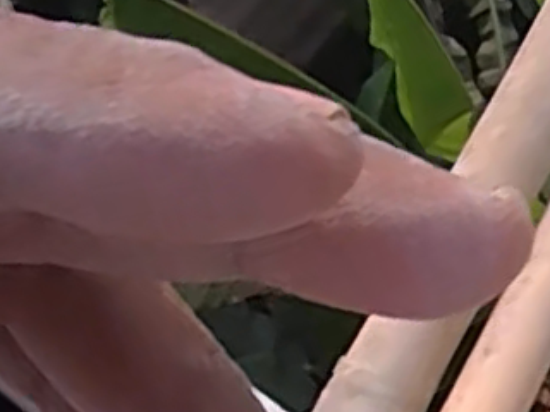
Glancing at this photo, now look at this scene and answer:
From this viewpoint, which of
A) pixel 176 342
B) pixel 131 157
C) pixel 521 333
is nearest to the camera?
pixel 131 157

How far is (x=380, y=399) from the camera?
654 millimetres

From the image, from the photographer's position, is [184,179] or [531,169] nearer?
[184,179]

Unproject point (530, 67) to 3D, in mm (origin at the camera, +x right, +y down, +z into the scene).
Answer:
(188, -101, 734)

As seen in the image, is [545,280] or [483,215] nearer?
[483,215]

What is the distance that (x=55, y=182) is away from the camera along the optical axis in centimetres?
8.2

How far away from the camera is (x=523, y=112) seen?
2.342ft

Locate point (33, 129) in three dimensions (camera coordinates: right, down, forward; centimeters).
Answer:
(-1.8, -0.6, 7.7)

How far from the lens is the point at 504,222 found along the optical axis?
0.10 meters

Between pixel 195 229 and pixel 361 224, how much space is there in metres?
0.02

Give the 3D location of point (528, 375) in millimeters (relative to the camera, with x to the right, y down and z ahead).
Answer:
(166, 111, 666)

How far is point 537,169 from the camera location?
0.70 meters

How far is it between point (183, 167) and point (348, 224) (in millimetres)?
20

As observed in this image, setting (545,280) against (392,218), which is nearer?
(392,218)

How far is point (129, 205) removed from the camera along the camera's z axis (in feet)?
0.28

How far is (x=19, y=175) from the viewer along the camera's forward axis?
0.08 m

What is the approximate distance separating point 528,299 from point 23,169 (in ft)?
2.08

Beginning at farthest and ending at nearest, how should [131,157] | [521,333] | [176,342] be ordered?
1. [521,333]
2. [176,342]
3. [131,157]

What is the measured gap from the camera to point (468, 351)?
677 millimetres

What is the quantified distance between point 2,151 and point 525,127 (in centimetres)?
66.6

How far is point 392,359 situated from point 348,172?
592 mm

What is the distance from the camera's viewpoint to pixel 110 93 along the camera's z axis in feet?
0.25
